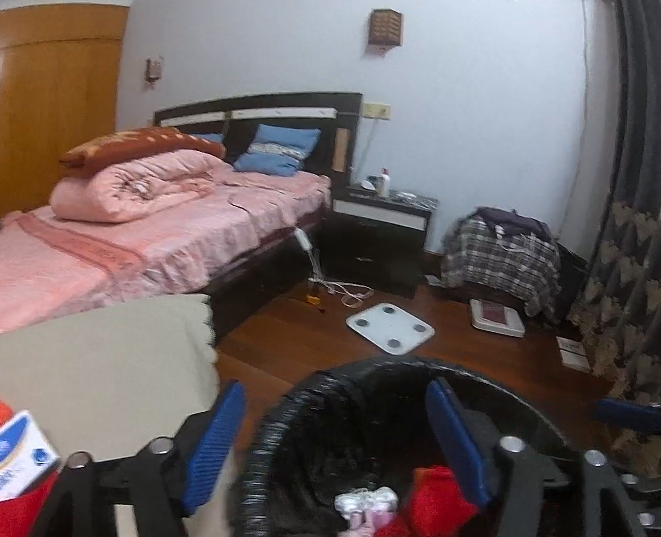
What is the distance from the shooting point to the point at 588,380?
969 mm

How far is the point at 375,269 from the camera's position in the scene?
1.563 m

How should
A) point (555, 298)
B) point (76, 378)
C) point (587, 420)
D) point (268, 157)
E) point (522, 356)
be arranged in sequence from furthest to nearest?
point (268, 157) → point (555, 298) → point (522, 356) → point (587, 420) → point (76, 378)

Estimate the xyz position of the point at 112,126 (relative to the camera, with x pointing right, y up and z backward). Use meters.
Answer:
(-2.370, 1.637, -2.554)

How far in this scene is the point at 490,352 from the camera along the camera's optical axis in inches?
45.48

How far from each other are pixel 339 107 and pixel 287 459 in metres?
1.829

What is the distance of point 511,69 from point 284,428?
1894 mm

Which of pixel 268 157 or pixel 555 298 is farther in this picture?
pixel 268 157

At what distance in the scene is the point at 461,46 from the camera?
4.265 feet

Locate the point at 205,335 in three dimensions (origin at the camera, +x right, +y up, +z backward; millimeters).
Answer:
(-183, -95, -422)

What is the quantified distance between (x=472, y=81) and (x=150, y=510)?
6.195 ft

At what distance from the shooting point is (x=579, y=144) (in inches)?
47.24

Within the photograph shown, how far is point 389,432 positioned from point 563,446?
208mm

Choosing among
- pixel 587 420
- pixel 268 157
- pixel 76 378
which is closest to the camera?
pixel 76 378

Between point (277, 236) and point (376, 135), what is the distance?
2.818 feet

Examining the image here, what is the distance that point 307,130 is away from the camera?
1.712 metres

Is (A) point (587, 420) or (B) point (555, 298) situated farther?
(B) point (555, 298)

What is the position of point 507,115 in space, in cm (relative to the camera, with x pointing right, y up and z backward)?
(93.9, 84.9, -134.1)

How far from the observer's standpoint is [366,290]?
5.167ft

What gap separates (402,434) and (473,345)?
1.032 m

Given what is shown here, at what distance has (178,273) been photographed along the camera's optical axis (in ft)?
2.928

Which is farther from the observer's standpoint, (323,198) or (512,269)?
(323,198)

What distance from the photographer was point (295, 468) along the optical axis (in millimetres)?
235
